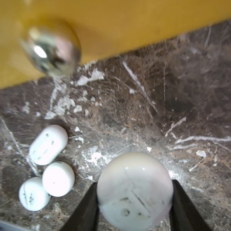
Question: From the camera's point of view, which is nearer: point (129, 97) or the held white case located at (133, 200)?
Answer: the held white case located at (133, 200)

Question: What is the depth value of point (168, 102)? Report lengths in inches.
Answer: 7.0 inches

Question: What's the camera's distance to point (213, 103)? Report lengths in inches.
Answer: 6.4 inches

